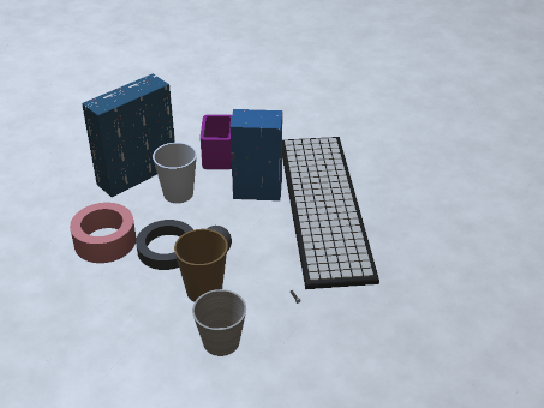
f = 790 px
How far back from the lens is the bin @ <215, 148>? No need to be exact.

Around 1.6 metres

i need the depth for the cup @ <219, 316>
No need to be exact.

Around 1.3 metres

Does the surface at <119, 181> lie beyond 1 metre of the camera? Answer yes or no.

Yes

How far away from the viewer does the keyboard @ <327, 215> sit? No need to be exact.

Around 1.5 metres

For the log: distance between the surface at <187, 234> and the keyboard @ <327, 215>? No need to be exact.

Around 0.3 metres

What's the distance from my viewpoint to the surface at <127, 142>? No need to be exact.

Around 1.5 metres

